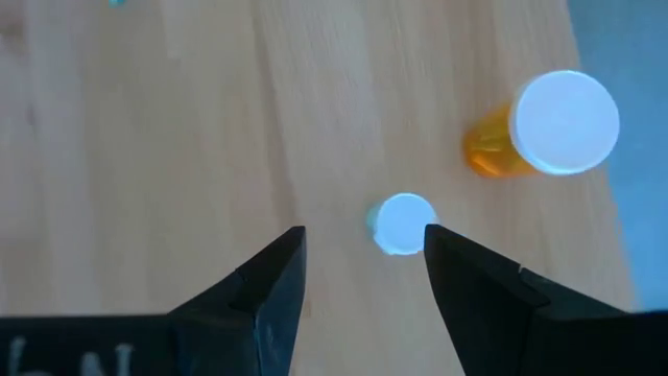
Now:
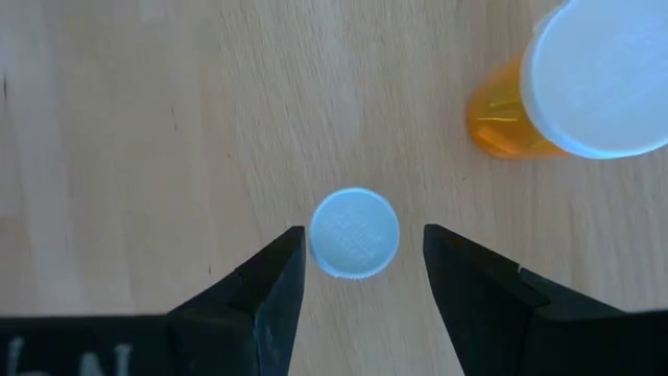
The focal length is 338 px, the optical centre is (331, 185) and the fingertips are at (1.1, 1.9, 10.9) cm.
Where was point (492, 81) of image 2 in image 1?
[481, 122]
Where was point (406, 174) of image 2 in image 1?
[419, 189]
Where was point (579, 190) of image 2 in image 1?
[544, 201]
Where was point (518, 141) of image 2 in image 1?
[501, 166]
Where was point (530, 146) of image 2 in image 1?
[509, 170]
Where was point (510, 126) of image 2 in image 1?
[496, 155]
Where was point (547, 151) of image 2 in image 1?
[522, 173]
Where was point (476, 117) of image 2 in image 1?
[471, 147]
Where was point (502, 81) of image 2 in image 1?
[490, 123]
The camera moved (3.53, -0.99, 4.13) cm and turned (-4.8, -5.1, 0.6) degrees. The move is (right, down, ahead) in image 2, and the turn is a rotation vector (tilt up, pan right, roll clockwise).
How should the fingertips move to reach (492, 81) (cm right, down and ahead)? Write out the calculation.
Same point in image 1: (481, 122)
Lens distortion: small
With the camera's turn undone = (481, 122) rotated by (4.8, 5.1, -0.6) degrees = (521, 87)
Disparity in x = 521 - 492 = 29 px
Pixels from centre = 521 - 331 = 190 px
Depth = (focal length * move right - pixels from centre * move ahead) / disparity = (338 * 3.53 - 190 * 4.13) / 29 = (1193.14 - 784.7) / 29 = 408.44 / 29 = 14.1 cm
Right of the camera ≈ 6.8 cm
Down from the camera ≈ -4.4 cm
Offset = (right, down, depth) - fingertips = (6.8, -4.4, 14.1) - (1.1, 1.9, 10.9) = (5.7, -6.3, 3.2) cm
Between the fingers? no
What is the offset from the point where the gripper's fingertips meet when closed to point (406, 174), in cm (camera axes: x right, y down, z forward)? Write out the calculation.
Same point in image 1: (419, 189)
Lens distortion: small
With the camera's turn undone = (419, 189) rotated by (4.8, 5.1, -0.6) degrees = (452, 159)
Disparity in x = 452 - 406 = 46 px
Pixels from centre = 452 - 331 = 121 px
Depth = (focal length * move right - pixels from centre * move ahead) / disparity = (338 * 3.53 - 121 * 4.13) / 46 = (1193.14 - 499.73) / 46 = 693.41 / 46 = 15.1 cm
Right of the camera = (x - centre x) * depth / focal length = (406 - 331) * 15.1 / 338 = 3.4 cm
Down from the camera = (y - centre y) * depth / focal length = (174 - 185) * 15.1 / 338 = -0.5 cm
Offset = (right, down, depth) - fingertips = (3.4, -0.5, 15.1) - (1.1, 1.9, 10.9) = (2.3, -2.4, 4.2) cm
Between the fingers? no
